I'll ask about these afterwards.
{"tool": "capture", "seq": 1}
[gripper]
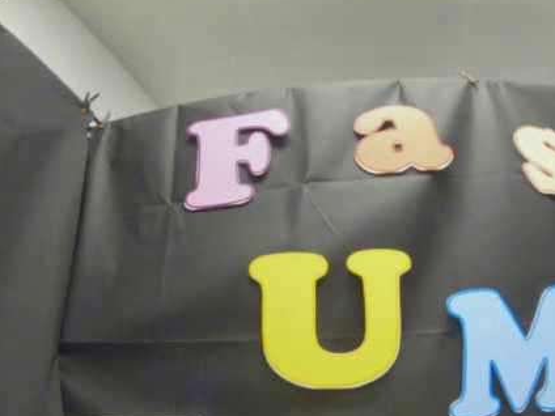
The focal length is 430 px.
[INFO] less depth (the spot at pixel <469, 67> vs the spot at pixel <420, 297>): spot at pixel <420, 297>
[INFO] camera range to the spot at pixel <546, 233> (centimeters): 85.6
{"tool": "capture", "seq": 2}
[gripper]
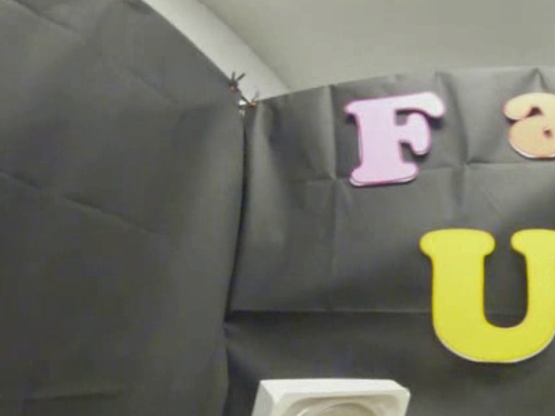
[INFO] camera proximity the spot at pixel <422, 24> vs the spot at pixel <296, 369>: spot at pixel <296, 369>
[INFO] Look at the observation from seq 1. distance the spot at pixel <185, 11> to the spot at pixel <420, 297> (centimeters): 249.5
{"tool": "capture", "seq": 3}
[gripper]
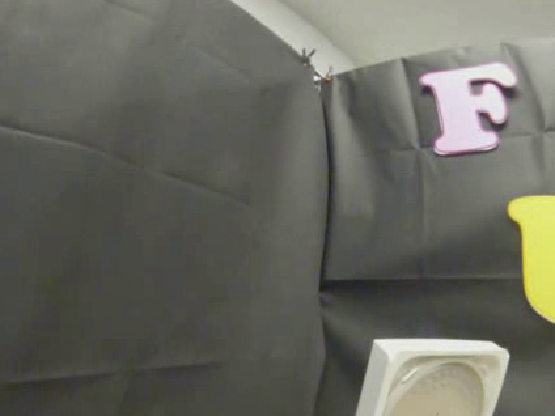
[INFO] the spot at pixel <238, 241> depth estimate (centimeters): 94.3
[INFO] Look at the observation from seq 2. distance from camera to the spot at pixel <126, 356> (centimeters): 76.5
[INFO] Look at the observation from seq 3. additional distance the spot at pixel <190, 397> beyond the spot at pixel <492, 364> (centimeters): 19.2
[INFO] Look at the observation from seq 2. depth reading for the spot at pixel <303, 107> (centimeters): 142.9
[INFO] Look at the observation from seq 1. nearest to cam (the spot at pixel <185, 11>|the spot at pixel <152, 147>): spot at pixel <152, 147>
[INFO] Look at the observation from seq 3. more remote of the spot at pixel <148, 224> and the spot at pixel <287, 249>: spot at pixel <287, 249>
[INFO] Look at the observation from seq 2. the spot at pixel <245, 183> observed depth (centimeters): 137.9
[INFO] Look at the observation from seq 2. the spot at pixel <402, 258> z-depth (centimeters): 99.2
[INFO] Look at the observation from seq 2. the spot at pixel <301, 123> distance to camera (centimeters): 139.6
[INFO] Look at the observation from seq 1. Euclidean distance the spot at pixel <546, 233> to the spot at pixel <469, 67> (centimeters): 207.5
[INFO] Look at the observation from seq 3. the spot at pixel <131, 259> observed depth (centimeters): 67.4
